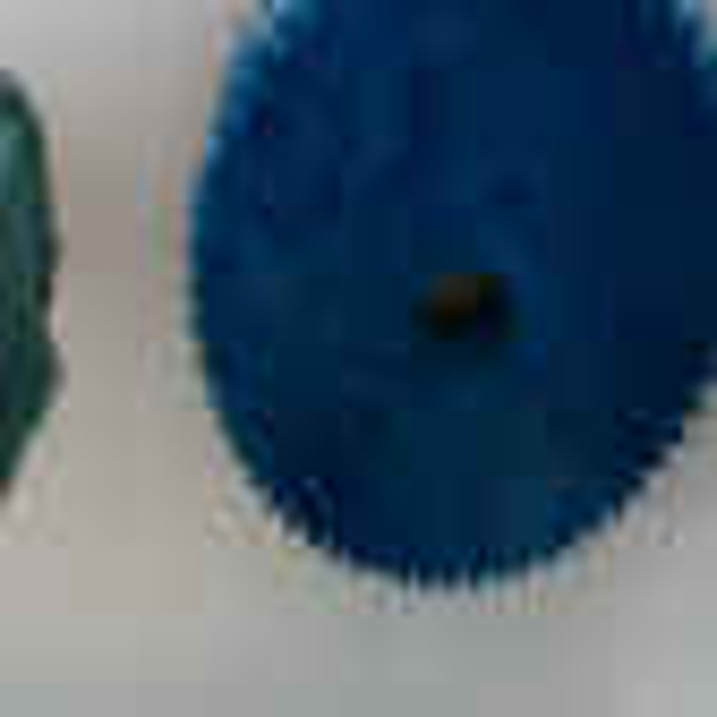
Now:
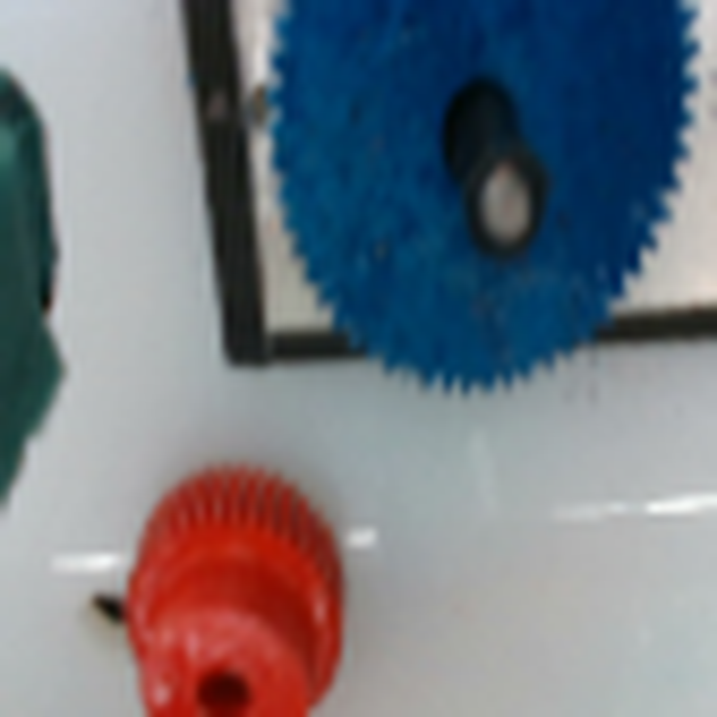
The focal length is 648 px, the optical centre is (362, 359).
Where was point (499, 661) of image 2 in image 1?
out of view
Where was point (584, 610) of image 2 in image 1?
out of view
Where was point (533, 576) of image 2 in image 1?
out of view
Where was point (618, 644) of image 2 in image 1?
out of view
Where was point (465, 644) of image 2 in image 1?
out of view
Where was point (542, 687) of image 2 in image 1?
out of view
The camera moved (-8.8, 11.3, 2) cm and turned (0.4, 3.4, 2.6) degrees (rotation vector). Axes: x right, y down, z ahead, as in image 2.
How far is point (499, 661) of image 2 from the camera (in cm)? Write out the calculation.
Same point in image 1: out of view, so can't triangulate
Depth: about 39.9 cm
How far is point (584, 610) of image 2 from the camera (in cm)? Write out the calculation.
Same point in image 1: out of view, so can't triangulate
Depth: about 38.5 cm
